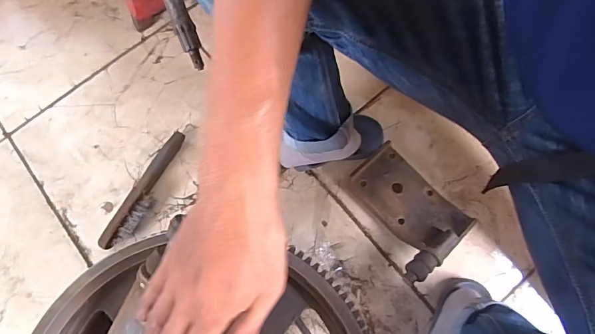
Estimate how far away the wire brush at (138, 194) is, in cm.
71.8
